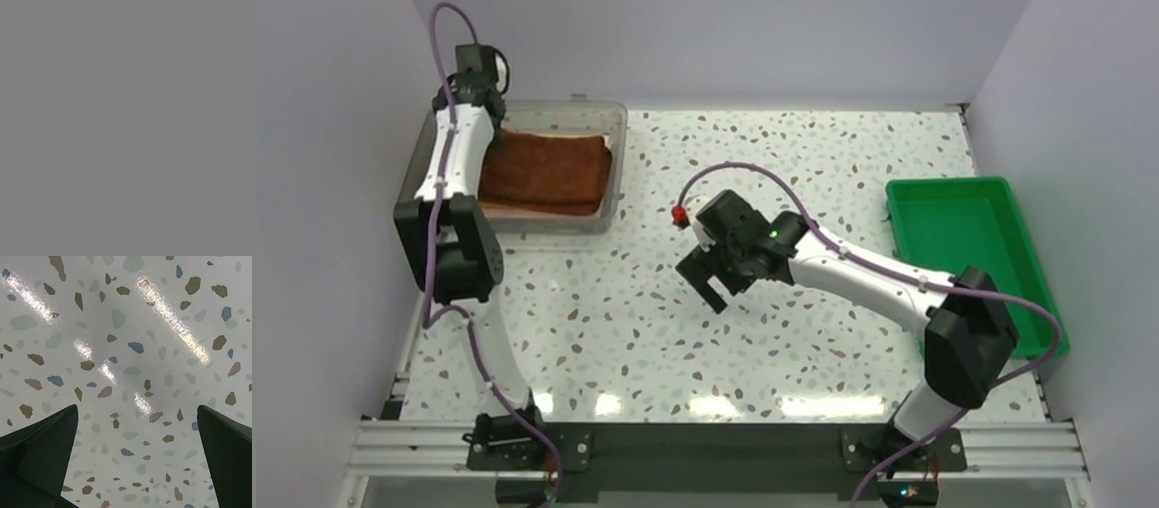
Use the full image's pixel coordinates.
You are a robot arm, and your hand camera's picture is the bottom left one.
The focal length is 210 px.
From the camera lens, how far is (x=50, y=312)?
224mm

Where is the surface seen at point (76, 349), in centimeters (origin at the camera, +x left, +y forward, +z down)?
(5.6, 23.7, -3.7)

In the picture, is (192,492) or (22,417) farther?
(192,492)

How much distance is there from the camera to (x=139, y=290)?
0.711 feet

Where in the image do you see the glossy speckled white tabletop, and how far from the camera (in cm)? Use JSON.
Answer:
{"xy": [171, 314], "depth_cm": 22.5}

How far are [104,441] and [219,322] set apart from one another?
0.678 ft

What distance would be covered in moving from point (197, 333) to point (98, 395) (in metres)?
0.139

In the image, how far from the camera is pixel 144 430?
10.76 inches

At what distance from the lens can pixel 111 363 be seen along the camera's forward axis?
0.243 m

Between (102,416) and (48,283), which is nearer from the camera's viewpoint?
(48,283)

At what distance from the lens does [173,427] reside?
27.2cm

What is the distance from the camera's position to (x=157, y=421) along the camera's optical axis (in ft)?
0.883

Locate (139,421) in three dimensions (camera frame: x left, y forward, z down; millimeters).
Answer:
(-18, 269, 52)

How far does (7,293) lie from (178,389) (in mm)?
214

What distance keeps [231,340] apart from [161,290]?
0.100 meters

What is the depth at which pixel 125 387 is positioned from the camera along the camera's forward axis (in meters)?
0.253

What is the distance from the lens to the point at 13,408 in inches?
10.27

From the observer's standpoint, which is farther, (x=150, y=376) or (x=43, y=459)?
(x=150, y=376)
